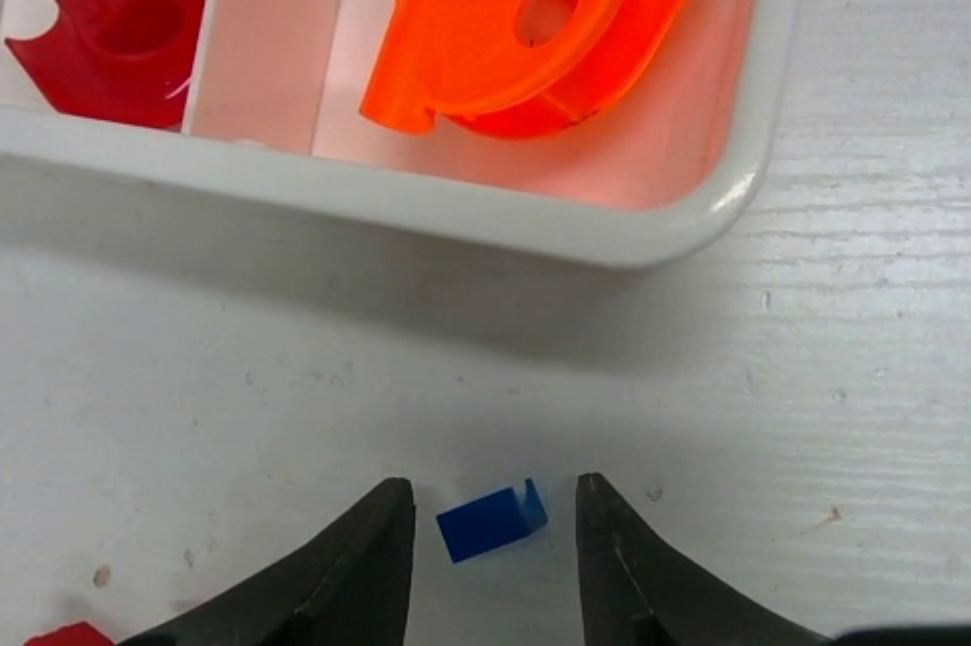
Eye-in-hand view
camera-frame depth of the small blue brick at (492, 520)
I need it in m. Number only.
0.144
